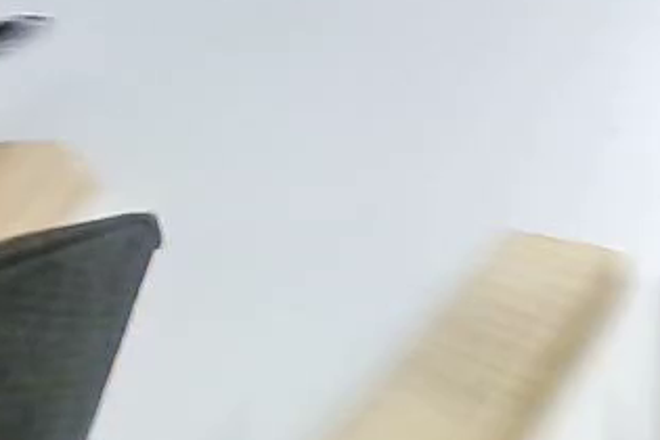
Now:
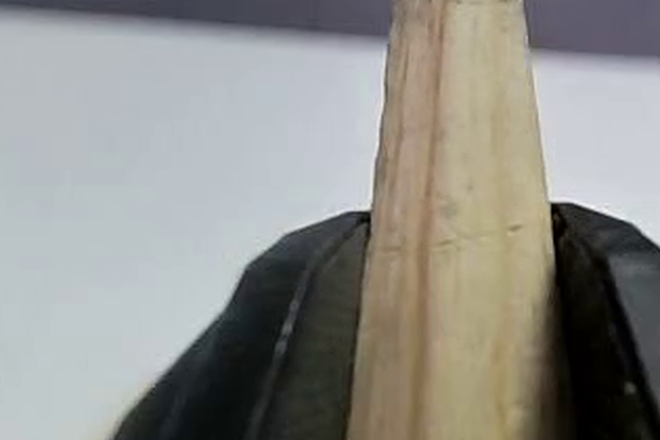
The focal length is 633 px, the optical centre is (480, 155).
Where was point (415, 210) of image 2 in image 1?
moved
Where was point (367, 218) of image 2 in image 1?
on the gripper
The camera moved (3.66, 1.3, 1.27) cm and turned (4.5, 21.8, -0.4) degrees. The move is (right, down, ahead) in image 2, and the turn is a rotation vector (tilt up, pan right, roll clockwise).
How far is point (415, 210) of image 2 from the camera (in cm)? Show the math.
In image 1: it moved, so can't triangulate
Estimated depth: about 9.0 cm
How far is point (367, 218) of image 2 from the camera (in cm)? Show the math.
In image 1: it moves with the camera, so can't triangulate
Estimated depth: about 9.2 cm
